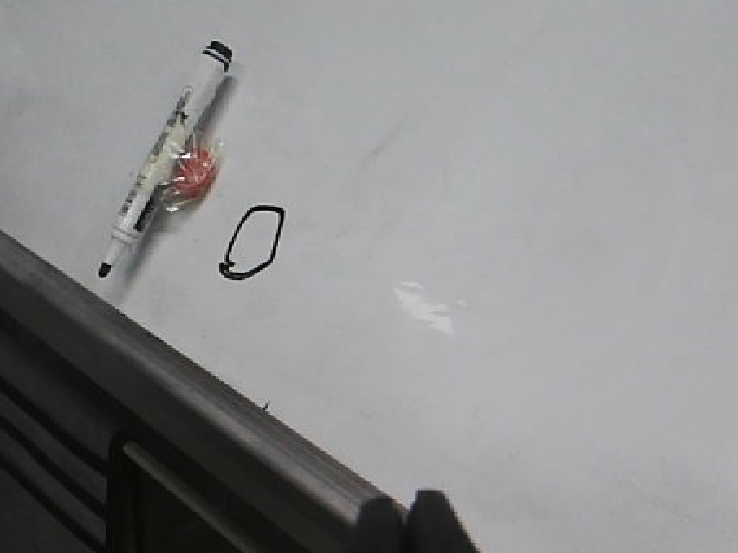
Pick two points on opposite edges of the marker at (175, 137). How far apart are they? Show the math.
Real size ≈ 13.8 cm
Edges: (102, 277), (224, 45)
Size in pixels = √((224 − 102)² + (277 − 45)²) = 262 px
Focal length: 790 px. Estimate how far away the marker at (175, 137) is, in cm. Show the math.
Distance = focal length × real size / size in pixels = 790 × 13.8 / 262 = 41.6 cm
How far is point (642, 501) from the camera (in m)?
0.283
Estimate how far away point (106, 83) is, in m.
0.492
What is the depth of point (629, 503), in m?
0.285
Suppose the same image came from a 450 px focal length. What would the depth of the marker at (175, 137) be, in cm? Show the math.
Distance = focal length × real size / size in pixels = 450 × 13.8 / 262 = 23.7 cm
